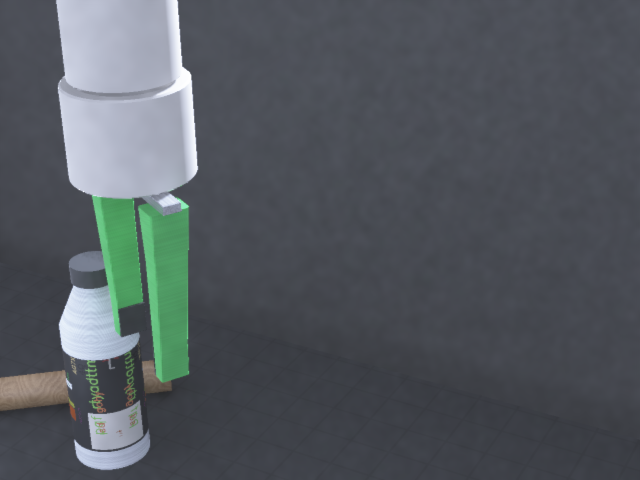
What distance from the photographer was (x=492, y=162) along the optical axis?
2.947 ft

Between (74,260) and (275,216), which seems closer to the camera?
(74,260)

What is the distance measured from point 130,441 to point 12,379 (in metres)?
0.122

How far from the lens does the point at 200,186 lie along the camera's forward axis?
1.049m

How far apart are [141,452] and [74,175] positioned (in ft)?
0.866

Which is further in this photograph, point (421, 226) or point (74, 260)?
point (421, 226)

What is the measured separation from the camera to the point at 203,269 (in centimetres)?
108.7

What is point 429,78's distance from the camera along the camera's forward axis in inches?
35.28

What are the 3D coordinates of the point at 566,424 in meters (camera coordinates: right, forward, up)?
(0.181, 0.884, -0.135)

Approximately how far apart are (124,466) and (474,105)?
1.187 ft

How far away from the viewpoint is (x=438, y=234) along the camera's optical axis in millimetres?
948

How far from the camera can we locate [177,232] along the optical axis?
666 millimetres

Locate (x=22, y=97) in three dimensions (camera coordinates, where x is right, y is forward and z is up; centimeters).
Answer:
(-27.4, 111.3, 13.1)

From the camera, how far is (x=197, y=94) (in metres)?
1.010

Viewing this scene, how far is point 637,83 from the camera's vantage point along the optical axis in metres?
0.819

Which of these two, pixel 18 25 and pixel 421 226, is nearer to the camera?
pixel 421 226

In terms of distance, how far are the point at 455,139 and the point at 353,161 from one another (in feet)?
0.306

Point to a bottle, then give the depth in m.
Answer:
(102, 372), 0.811 m
